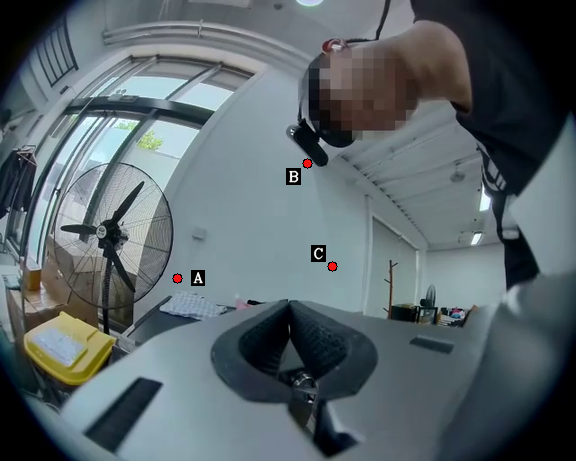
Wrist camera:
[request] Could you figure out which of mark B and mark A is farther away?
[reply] It would be mark B.
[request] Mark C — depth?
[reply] That's 141 centimeters.
